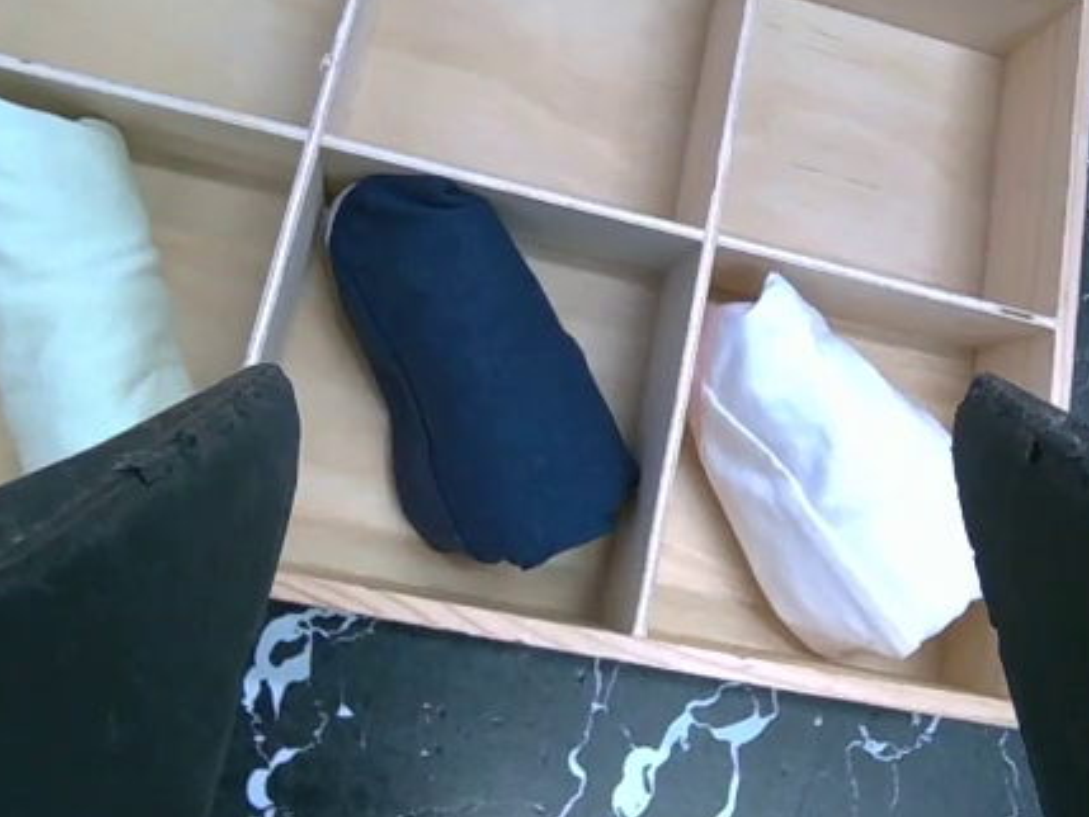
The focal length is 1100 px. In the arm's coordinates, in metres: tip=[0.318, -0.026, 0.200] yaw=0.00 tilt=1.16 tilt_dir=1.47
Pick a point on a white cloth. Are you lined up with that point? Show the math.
White cloth: pixel (821, 447)
Where the gripper would land, going straight down: (504, 476)
Gap right in the image ≈ 0.084 m
Gap up in the image ≈ 0.009 m
Image right, in the arm's axes = (cos(yaw), sin(yaw)) = (cos(0.00), sin(0.00)) = (1.000, 0.000)
Image up, in the arm's axes = (-sin(yaw), cos(yaw)) = (0.000, 1.000)
Move = gap right × image right + gap up × image up = 0.084 × (1.000, 0.000) + 0.009 × (0.000, 1.000) = (0.084, 0.009) m
New position = tip + move = (0.318, -0.026) + (0.084, 0.009) = (0.402, -0.017) m
Distance to move = √(0.084² + 0.009²) = 0.084 m
Lined up (within 0.02 m)? 0.084 ≥ 0.02, so no
